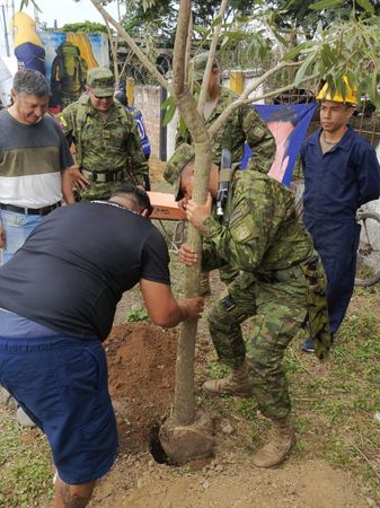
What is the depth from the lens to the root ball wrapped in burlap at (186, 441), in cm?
259.2
